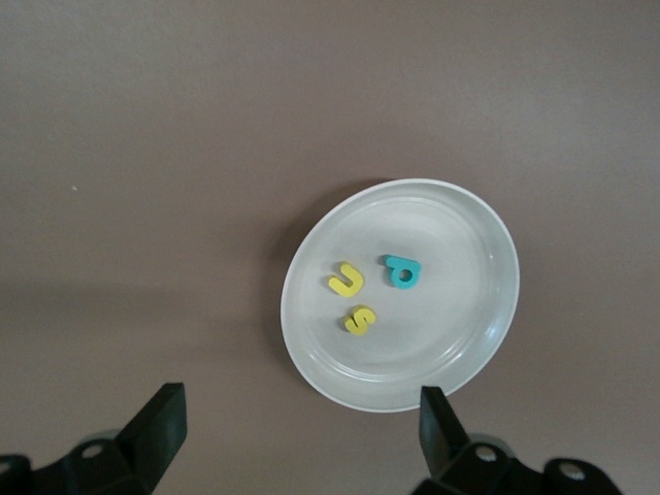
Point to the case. I don't see the case anywhere in the frame.
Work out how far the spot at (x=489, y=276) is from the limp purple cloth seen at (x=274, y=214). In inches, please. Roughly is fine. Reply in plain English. I'd need a view that shows the limp purple cloth, and this one doesn't.
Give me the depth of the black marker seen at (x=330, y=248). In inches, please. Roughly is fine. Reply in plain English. I can't tell, because I don't see any black marker.
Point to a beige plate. (x=464, y=352)
